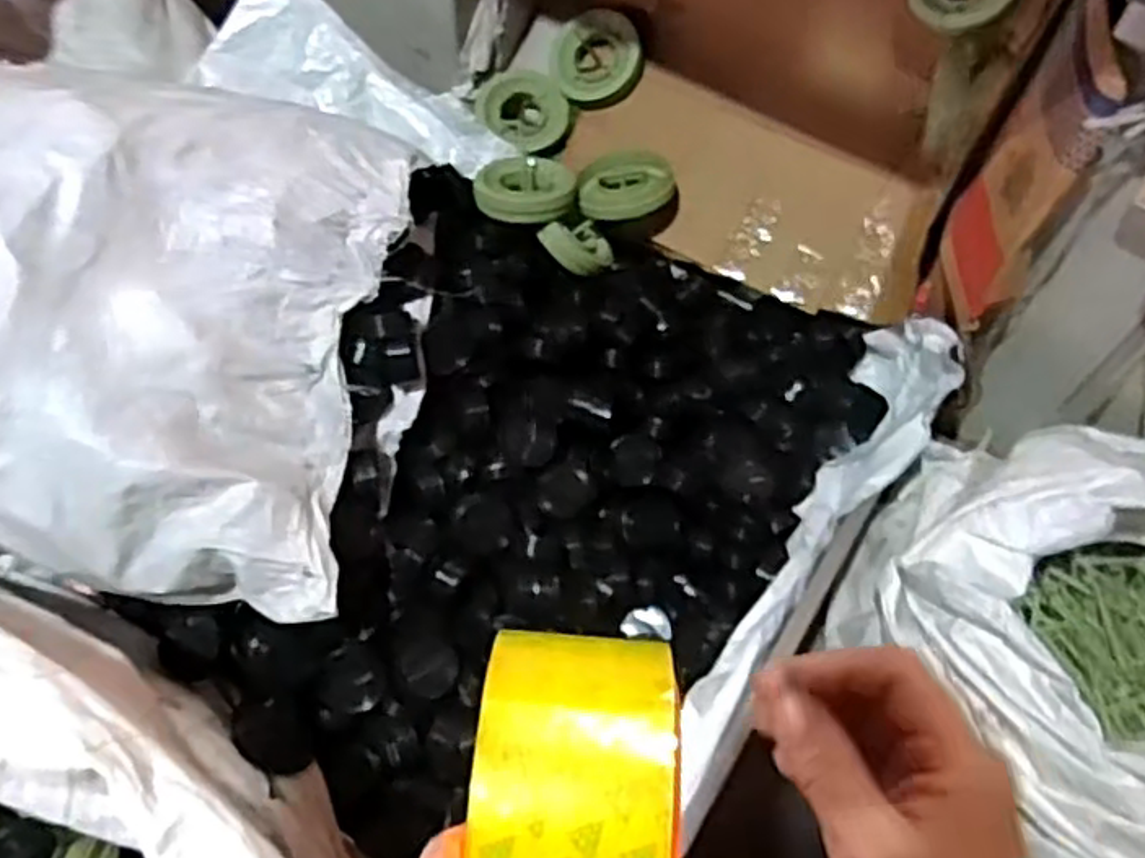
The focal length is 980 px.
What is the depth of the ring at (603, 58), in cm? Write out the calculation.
Edge pixels: (597, 8), (597, 108)
True size ≈ 14.4 cm
Apparent size = 108 - 8 = 100 px
Distance from the camera = focal length · true size / apparent size = 980 · 14.4 / 100 = 141.1 cm
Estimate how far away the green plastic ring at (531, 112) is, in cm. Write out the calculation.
Edge pixels: (484, 83), (565, 141)
True size ≈ 14.4 cm
Apparent size = √((565 - 484)² + (141 - 83)²) = 100 px
Distance from the camera = focal length · true size / apparent size = 980 · 14.4 / 100 = 141.1 cm
